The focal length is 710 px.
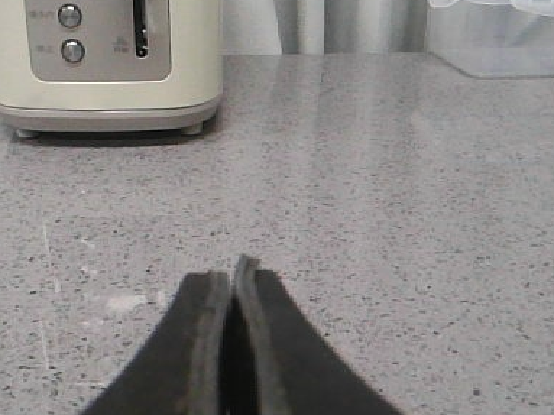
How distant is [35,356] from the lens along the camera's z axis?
0.255 metres

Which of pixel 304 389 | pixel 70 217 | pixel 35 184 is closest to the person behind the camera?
pixel 304 389

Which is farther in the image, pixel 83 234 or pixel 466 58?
pixel 466 58

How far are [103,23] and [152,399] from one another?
35.9 cm

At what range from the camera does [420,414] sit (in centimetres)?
23.7

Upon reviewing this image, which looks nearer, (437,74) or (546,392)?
(546,392)

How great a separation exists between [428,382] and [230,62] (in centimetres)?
45.2

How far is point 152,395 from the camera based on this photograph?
80mm

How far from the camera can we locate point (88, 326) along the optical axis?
27.2cm

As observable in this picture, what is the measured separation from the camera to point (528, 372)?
25.9 cm

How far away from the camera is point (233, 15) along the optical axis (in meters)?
0.667

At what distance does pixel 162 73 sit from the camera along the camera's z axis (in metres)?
0.422

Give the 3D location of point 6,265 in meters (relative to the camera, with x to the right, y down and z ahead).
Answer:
(-0.119, 0.026, 0.310)

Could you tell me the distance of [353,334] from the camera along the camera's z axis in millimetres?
274

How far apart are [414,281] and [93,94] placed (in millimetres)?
225

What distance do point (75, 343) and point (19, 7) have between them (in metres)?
0.226

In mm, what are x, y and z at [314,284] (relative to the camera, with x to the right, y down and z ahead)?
(16, 32, 304)

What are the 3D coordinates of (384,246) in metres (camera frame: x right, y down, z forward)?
(0.049, 0.018, 0.336)

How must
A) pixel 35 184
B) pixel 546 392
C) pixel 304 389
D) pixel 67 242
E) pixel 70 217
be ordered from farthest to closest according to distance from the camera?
pixel 35 184 → pixel 70 217 → pixel 67 242 → pixel 546 392 → pixel 304 389

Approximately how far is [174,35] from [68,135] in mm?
105

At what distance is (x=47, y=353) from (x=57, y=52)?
0.214 meters

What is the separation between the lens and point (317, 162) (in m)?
0.428

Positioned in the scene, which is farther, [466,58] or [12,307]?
[466,58]
